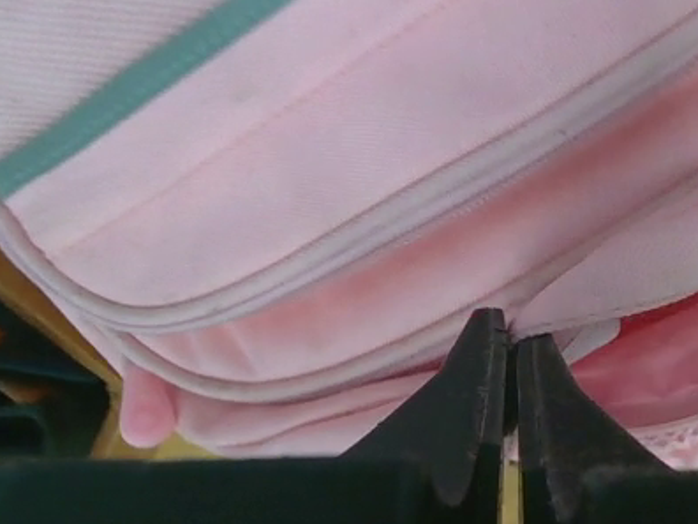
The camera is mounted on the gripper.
From this vantage point, how far off is the spot at pixel [409, 198] in cm?
Answer:
15.7 cm.
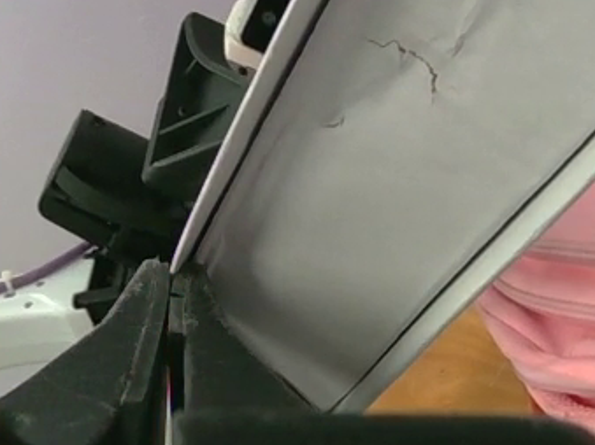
From this vantage point, how far off is the spot at pixel [487, 0] in cm?
Answer:
10.5 cm.
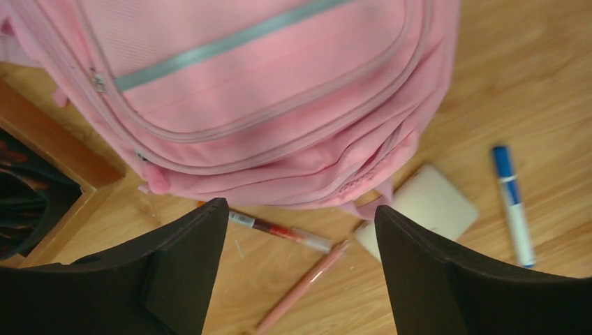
From this vantage point, how far off is the spot at pixel [123, 149] in cm?
Answer:
22.8 cm.
